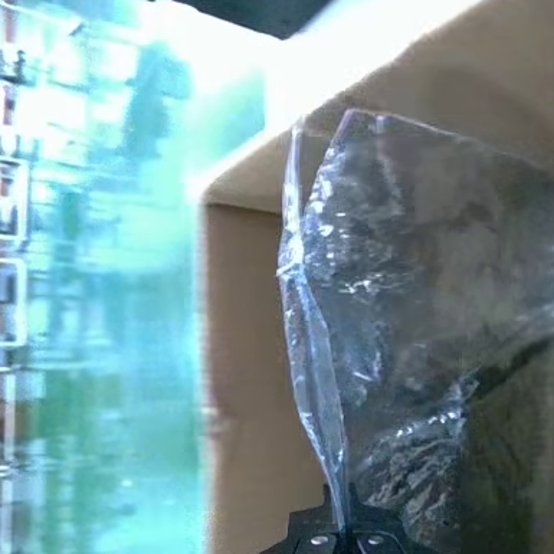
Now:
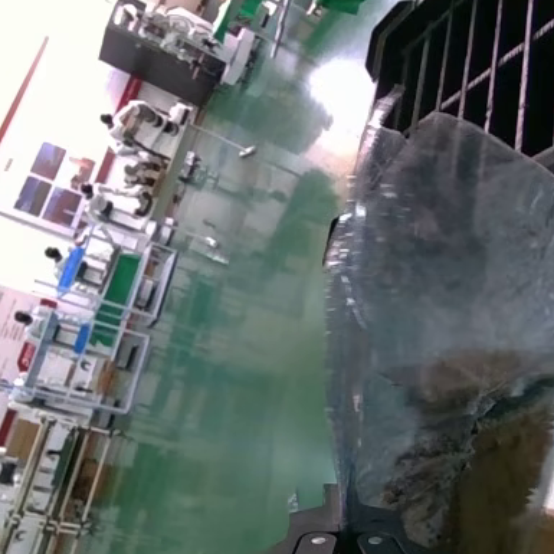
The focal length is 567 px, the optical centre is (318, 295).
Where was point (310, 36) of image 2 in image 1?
out of view
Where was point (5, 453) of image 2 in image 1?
out of view
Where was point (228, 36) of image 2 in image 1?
out of view
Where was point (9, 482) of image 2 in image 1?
out of view
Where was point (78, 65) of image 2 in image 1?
out of view
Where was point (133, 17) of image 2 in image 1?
out of view
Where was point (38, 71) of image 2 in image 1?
out of view
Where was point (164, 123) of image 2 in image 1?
out of view
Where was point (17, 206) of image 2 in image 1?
out of view
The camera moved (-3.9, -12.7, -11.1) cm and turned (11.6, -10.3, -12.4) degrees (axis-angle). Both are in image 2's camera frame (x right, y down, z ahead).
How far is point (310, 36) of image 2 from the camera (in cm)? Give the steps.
Match in image 1: out of view, so can't triangulate
Estimated depth ≈ 499.8 cm
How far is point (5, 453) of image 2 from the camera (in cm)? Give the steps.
Match in image 1: out of view, so can't triangulate
Estimated depth ≈ 599.1 cm
